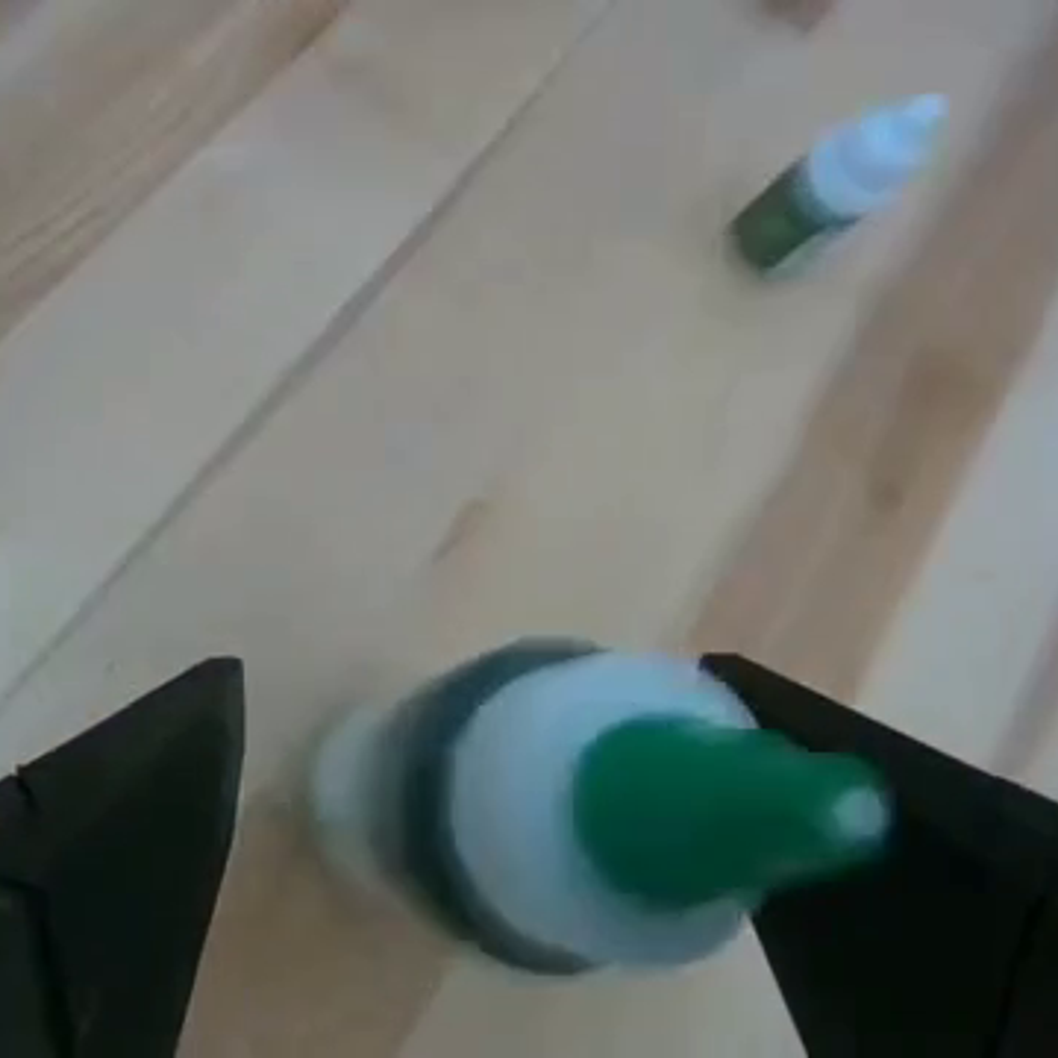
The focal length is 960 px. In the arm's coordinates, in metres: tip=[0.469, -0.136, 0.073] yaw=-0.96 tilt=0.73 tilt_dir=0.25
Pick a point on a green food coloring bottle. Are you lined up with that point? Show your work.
Green food coloring bottle: at (609, 809)
Where the gripper would land if it went straight down: (479, 704)
Offset right in the picture: about -0.001 m
Offset up in the picture: about -0.012 m
Picture right, in the arm's axes = (cos(yaw), sin(yaw)) = (cos(-0.96), sin(-0.96)) = (0.574, -0.819)
Picture up, in the arm's axes = (-sin(yaw), cos(yaw)) = (0.819, 0.574)
Move = offset right * picture right + offset up * picture up = -0.001 * (0.574, -0.819) + (-0.012) * (0.819, 0.574) = (-0.010, -0.006) m
Goal = tip + move = (0.469, -0.136) + (-0.010, -0.006) = (0.459, -0.142) m
Length of the move = sqrt((-0.010)^2 + (-0.006)^2) = 0.012 m
Lined up (within 0.02 m)? 0.012 < 0.02, so yes
